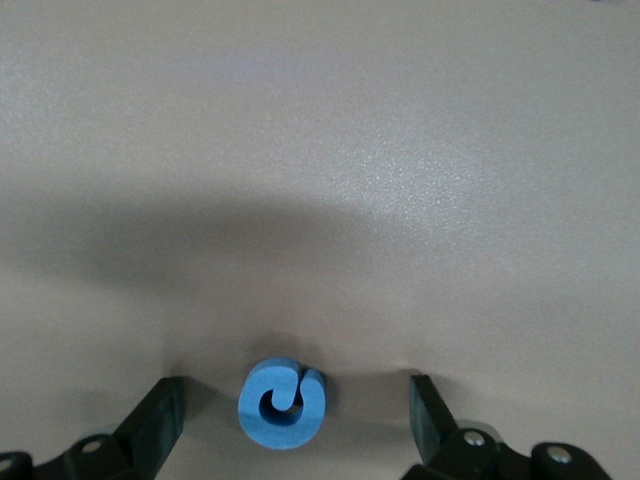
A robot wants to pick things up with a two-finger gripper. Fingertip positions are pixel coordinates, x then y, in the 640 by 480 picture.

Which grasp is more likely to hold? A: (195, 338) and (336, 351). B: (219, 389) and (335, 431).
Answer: B

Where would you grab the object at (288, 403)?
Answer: [[213, 394], [351, 408]]

